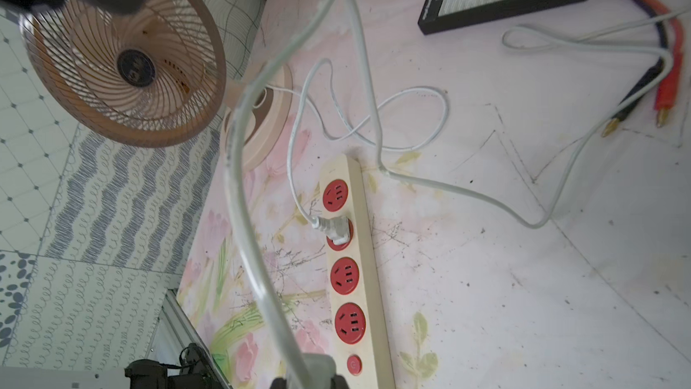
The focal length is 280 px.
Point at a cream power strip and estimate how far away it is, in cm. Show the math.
Location: (368, 289)
Edges: (328, 283), (377, 276)
Size in pixels = √((377 - 328)² + (283 - 276)²) = 49 px
True size ≈ 5.3 cm
Distance from the camera = focal length × true size / size in pixels = 280 × 5.3 / 49 = 30.3 cm
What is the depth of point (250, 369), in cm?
42.2
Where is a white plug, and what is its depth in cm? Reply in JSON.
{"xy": [336, 227], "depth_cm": 29.1}
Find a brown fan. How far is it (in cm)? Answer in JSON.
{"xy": [125, 68], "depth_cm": 37.4}
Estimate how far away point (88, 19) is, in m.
0.344
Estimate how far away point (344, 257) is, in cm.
30.6
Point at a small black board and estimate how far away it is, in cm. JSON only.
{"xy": [503, 3], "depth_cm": 25.5}
